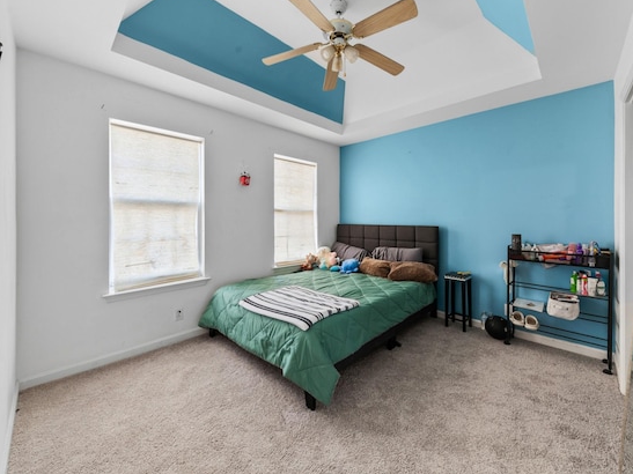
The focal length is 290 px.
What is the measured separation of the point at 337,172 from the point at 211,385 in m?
3.61

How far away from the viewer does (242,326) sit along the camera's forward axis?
2.55 metres

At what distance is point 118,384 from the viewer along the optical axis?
231 centimetres

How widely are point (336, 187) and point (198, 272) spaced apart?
2595 mm

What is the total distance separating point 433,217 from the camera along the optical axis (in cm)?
376

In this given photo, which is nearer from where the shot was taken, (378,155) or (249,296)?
(249,296)

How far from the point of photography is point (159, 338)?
2.92 meters

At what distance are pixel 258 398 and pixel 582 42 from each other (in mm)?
3494

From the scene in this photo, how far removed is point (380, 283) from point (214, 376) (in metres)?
1.89

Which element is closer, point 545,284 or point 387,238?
point 545,284

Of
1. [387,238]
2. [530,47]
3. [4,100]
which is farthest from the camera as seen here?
[387,238]

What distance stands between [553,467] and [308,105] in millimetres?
3831

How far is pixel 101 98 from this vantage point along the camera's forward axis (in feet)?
8.39

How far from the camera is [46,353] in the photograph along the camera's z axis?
2344 millimetres

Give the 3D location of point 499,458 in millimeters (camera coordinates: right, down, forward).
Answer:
(991, 1198, 1524)

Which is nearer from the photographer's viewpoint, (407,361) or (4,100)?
(4,100)

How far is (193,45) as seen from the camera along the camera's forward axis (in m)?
2.60

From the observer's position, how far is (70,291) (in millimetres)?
2443

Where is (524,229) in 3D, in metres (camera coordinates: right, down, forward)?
(2.25, -0.08, 3.02)

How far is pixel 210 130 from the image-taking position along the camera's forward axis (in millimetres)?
3237

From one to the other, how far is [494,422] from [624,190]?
196cm

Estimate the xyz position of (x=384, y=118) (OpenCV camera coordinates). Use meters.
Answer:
(0.89, -1.53, 3.69)

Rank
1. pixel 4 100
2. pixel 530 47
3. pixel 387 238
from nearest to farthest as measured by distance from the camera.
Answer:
pixel 4 100, pixel 530 47, pixel 387 238
